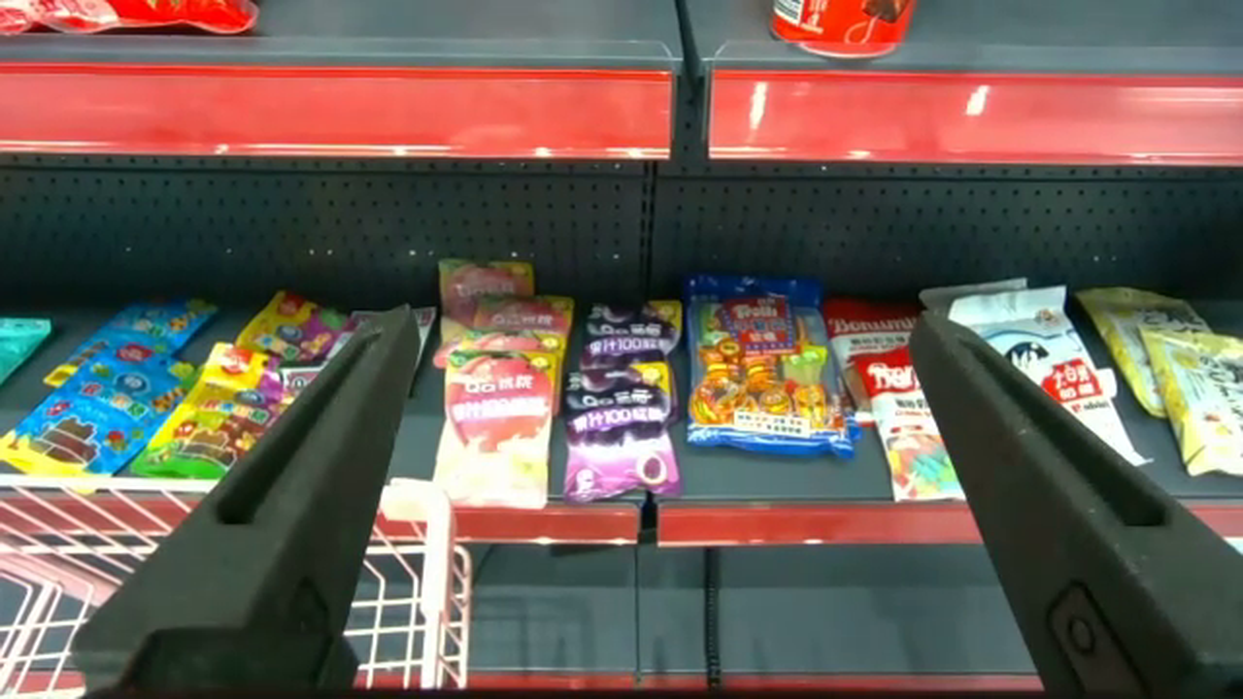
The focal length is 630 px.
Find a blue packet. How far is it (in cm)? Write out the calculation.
Pixel: (766, 400)
Endpoints: (692, 368), (834, 365)
Span in the image = √((834 − 692)² + (368 − 365)²) = 142 px
Real span ≈ 15.3 cm
Distance from the camera = focal length × real span ÷ span in the image = 630 × 15.3 ÷ 142 = 67.9 cm
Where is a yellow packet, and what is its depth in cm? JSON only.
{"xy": [1197, 358], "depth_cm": 70.8}
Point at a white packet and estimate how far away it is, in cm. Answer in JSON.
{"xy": [1020, 321], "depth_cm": 69.5}
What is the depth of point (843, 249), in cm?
73.5
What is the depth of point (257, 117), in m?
0.299
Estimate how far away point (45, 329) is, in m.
0.722
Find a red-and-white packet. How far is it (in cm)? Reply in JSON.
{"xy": [869, 327], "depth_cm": 73.1}
